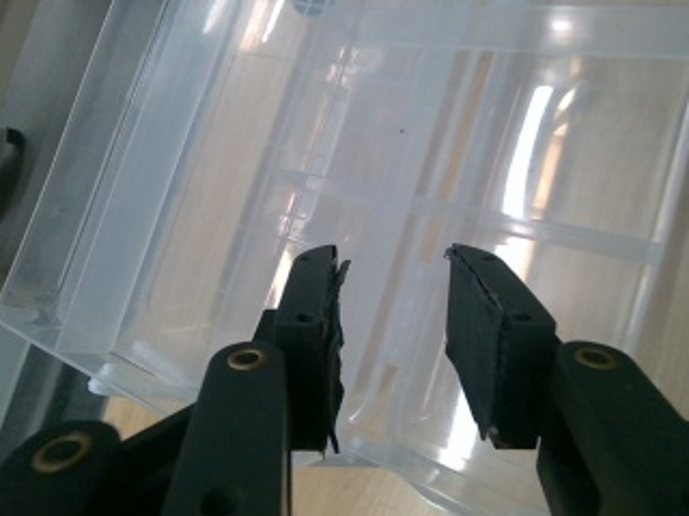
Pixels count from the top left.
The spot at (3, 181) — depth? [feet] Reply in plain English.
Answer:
Looking through the camera, the spot at (3, 181) is about 5.2 feet away.
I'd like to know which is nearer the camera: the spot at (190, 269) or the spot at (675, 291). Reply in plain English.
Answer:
Between the spot at (675, 291) and the spot at (190, 269), the nearer to the camera turns out to be the spot at (675, 291).
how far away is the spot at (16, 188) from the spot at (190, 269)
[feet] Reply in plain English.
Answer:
Measured point to point, the spot at (190, 269) and the spot at (16, 188) are 5.0 feet apart.
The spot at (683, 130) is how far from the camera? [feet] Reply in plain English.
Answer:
In this image, the depth of the spot at (683, 130) is roughly 0.9 feet.
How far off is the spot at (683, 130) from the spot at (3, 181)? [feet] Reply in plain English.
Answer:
Measured point to point, the spot at (3, 181) and the spot at (683, 130) are 6.2 feet apart.
